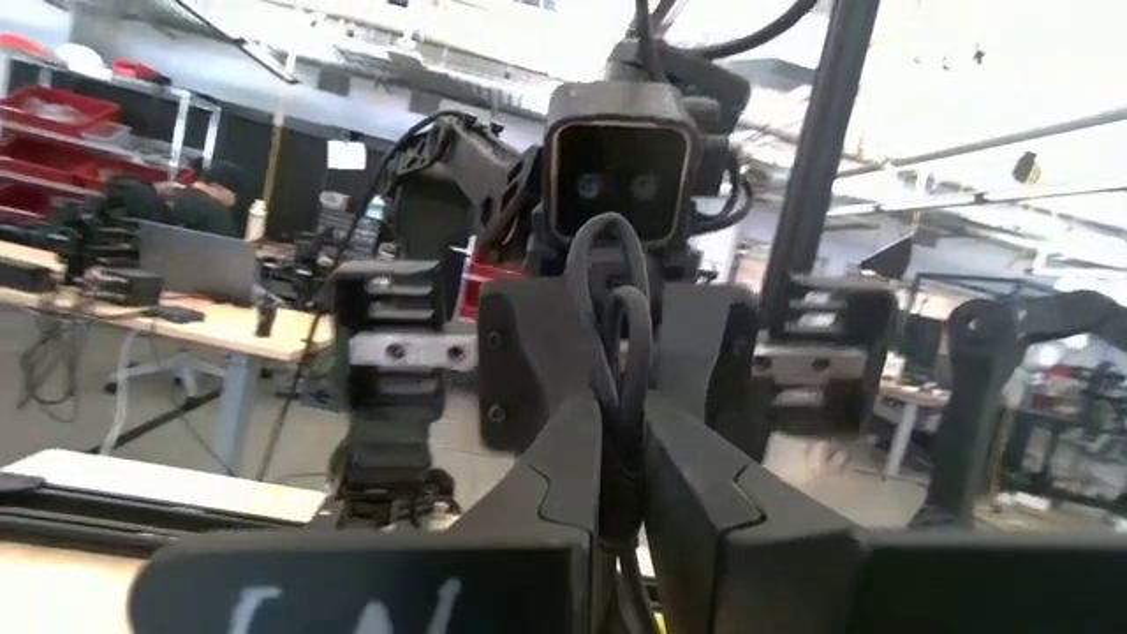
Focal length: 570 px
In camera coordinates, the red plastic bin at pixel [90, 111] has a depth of 394 cm.
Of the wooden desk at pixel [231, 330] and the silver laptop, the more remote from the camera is the silver laptop.
